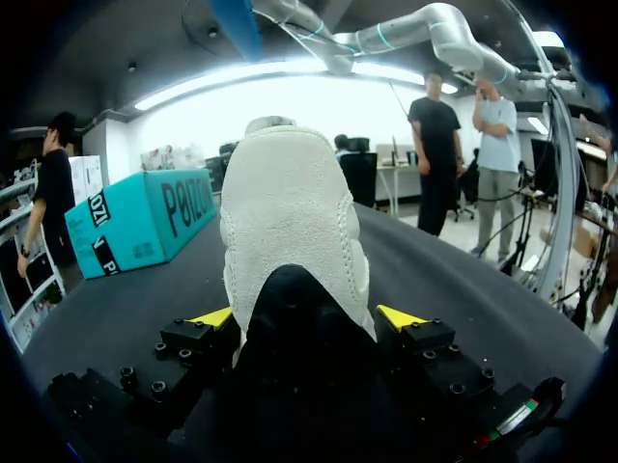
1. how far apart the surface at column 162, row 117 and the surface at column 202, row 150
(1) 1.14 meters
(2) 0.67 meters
1
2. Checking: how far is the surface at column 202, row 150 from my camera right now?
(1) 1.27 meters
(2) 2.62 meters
2
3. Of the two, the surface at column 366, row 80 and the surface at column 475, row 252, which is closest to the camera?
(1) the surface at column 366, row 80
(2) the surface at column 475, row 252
2
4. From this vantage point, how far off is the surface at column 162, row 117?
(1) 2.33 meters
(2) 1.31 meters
1
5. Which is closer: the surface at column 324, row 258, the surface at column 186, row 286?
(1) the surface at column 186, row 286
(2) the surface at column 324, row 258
2
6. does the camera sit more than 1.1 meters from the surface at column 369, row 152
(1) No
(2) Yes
2
